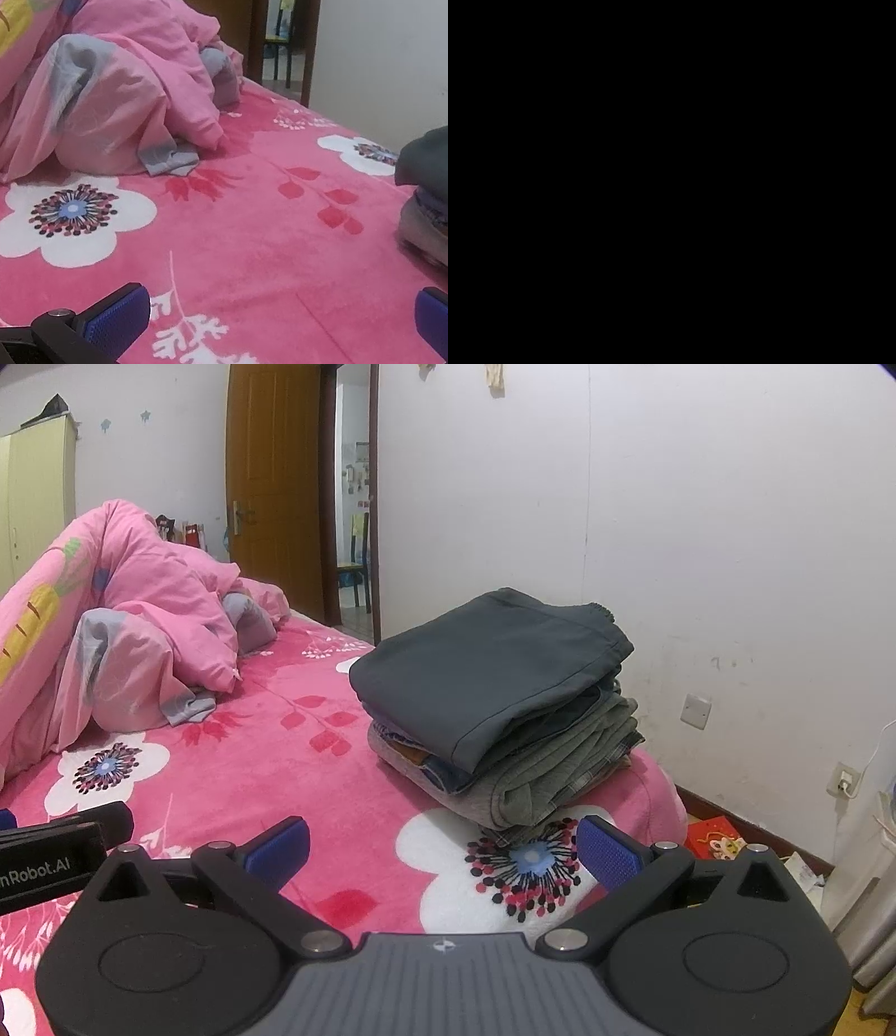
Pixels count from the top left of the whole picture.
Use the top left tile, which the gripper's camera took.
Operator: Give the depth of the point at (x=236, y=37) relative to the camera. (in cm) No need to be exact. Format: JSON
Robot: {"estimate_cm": 257}
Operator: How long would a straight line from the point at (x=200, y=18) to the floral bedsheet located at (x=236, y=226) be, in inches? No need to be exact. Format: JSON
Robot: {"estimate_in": 20}
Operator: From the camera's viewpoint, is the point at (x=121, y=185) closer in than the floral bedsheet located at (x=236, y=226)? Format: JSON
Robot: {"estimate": false}
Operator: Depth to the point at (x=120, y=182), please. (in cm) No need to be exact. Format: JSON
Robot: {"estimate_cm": 60}
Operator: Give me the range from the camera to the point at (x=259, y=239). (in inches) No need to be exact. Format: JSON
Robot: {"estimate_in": 19}
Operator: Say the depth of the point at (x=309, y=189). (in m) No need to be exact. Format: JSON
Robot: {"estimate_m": 0.61}
